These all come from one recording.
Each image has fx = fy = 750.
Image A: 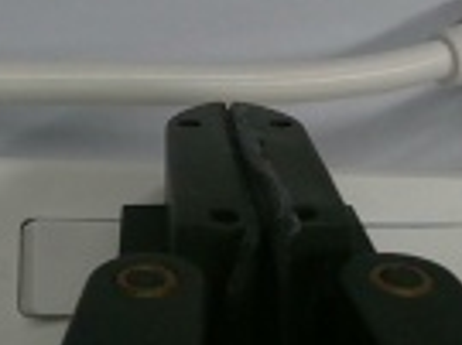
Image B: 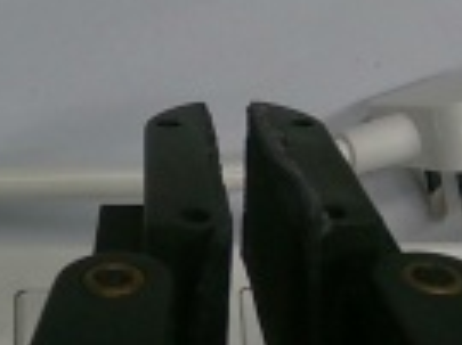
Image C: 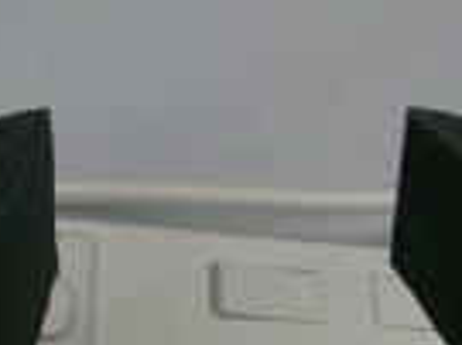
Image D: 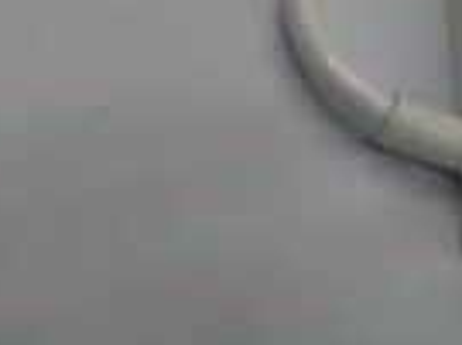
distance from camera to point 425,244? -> 145 millimeters, roughly.
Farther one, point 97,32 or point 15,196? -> Point 97,32.
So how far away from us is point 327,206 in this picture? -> It's roughly 143 millimeters from the lens.
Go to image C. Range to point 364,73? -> Estimated at 269 millimeters.
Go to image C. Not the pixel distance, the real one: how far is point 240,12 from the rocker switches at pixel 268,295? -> About 118 millimeters.
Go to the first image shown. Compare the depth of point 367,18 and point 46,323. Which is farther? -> The more distant is point 367,18.
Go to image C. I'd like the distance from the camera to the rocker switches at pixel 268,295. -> Around 190 millimeters.
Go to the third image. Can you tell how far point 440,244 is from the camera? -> 101 millimeters from the camera.
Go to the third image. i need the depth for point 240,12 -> Somewhere near 267 millimeters.
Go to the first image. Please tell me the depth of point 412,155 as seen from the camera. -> Close to 154 millimeters.
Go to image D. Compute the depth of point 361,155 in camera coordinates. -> That's 152 millimeters.
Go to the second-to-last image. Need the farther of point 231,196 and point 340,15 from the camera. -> Point 340,15, it's more distant.
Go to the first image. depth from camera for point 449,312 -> The camera is 70 millimeters from point 449,312.
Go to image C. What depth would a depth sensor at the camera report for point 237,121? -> 244 millimeters, roughly.
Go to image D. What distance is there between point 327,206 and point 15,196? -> Roughly 58 millimeters in a straight line.
